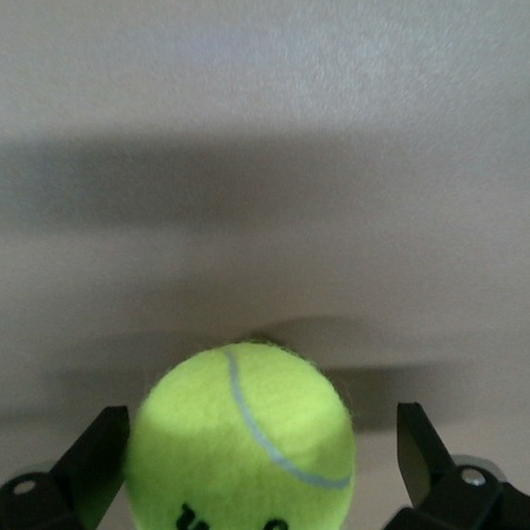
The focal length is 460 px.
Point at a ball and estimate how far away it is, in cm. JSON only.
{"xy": [240, 444], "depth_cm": 11.4}
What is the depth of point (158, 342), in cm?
16.0
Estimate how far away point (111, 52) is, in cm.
13.4
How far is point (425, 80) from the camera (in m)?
0.138
